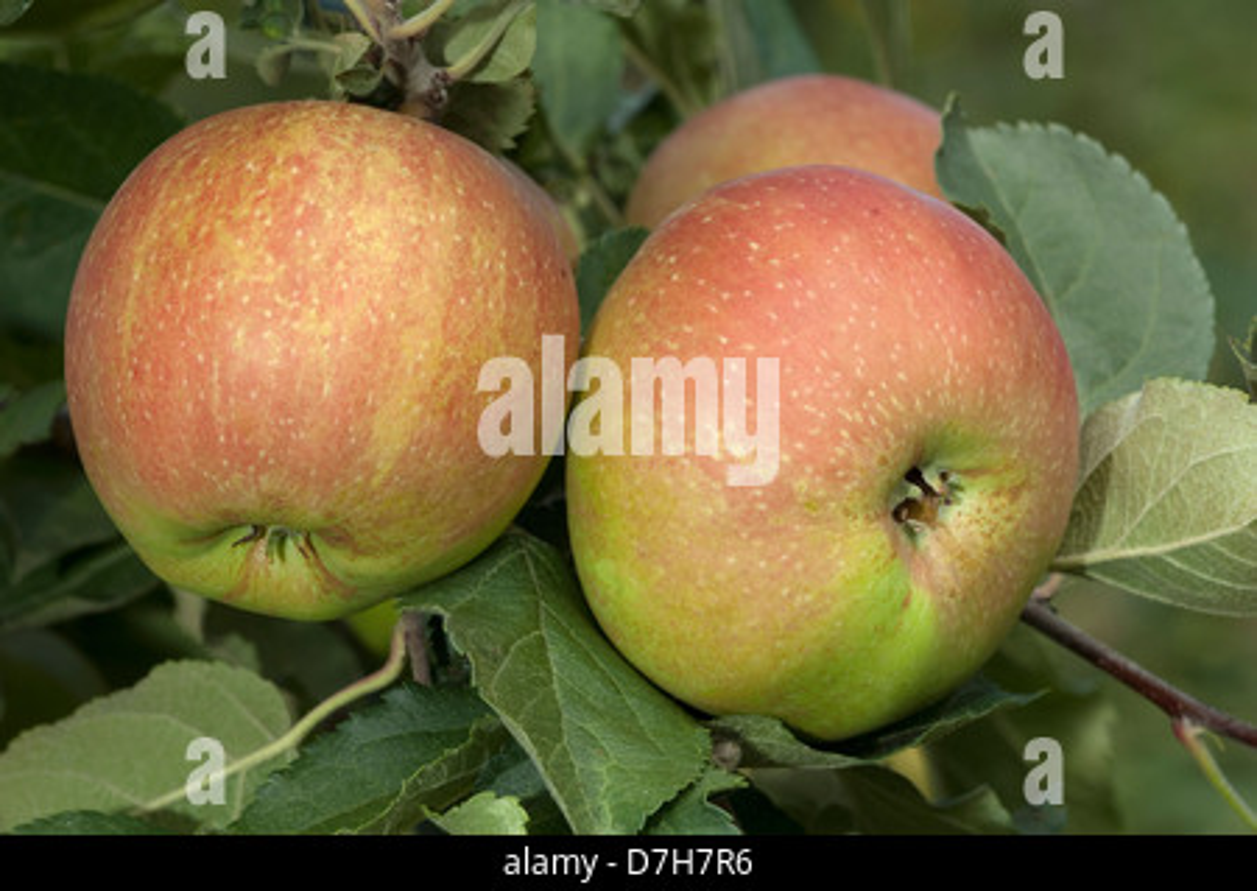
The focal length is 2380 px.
**Any idea how wide the apple at pixel (853,456) is?
A: 7.4 cm B: 12.6 cm**
A

